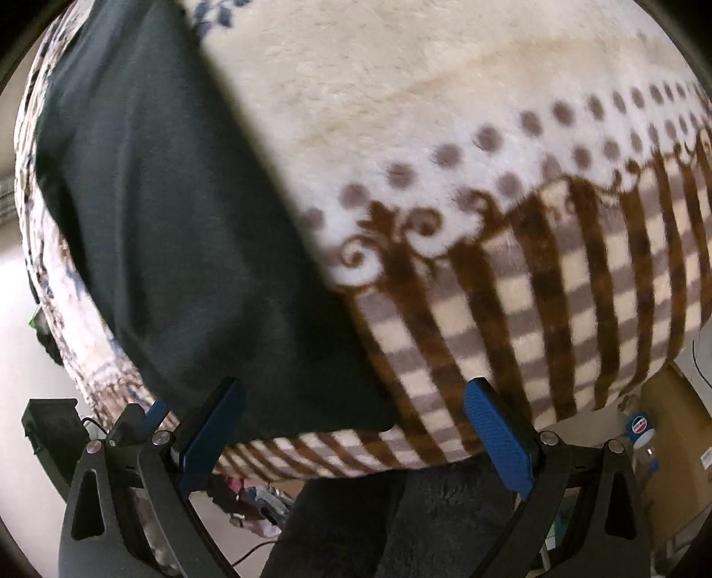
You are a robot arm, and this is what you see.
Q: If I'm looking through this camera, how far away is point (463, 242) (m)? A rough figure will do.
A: about 0.10 meters
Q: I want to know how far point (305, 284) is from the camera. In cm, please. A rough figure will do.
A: about 12 centimeters
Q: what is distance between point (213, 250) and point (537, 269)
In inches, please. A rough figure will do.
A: about 6 inches
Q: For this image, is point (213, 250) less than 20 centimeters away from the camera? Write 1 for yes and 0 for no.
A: 1
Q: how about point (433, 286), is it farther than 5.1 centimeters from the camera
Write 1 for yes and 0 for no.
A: 1
